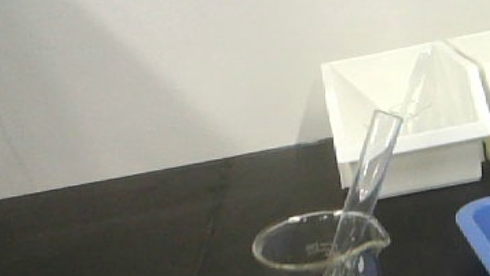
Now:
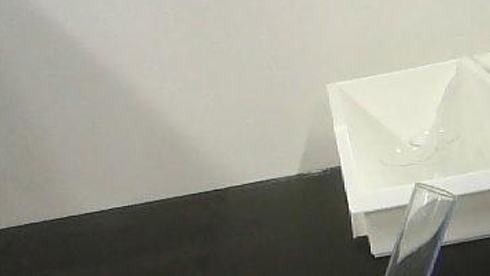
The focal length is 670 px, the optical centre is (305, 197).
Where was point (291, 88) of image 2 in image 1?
[290, 68]
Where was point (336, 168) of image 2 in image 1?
[329, 138]
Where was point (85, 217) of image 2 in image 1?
[111, 181]
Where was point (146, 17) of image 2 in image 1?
[165, 6]
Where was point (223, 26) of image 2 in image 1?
[231, 14]
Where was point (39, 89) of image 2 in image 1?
[72, 70]
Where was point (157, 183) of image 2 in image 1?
[173, 152]
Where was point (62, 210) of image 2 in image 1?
[90, 176]
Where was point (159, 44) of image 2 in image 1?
[176, 30]
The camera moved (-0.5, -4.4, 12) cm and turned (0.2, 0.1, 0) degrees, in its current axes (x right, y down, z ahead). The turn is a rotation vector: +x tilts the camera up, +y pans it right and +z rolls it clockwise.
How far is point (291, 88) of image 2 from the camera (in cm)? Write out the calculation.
In image 1: (290, 68)
Lens distortion: small
With the camera's turn undone = (290, 68) rotated by (-0.2, -0.1, 0) degrees = (289, 70)
Parallax in y = 70 - 88 = -18 px
Pixels from centre = 70 - 197 = -127 px
Depth = (focal length * move down - pixels from centre * move ahead) / parallax = (670 * (-4.4) - (-127) * 12) / (-18) = (-2948 - (-1524)) / (-18) = -1424 / (-18) = 79.1 cm
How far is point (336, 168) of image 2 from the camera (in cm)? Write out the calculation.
In image 1: (329, 138)
Lens distortion: small
With the camera's turn undone = (329, 138) rotated by (-0.2, -0.1, 0) degrees = (328, 140)
Parallax in y = 140 - 168 = -28 px
Pixels from centre = 140 - 197 = -57 px
Depth = (focal length * move down - pixels from centre * move ahead) / parallax = (670 * (-4.4) - (-57) * 12) / (-28) = (-2948 - (-684)) / (-28) = -2264 / (-28) = 80.9 cm
